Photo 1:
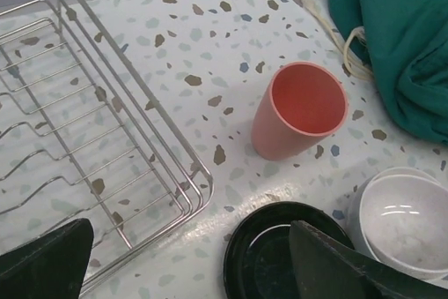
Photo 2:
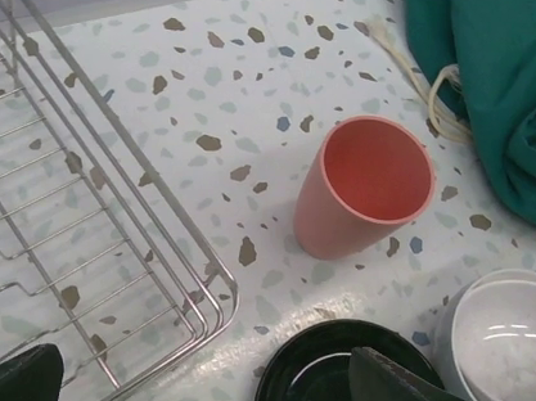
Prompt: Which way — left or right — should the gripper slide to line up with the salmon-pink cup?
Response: right

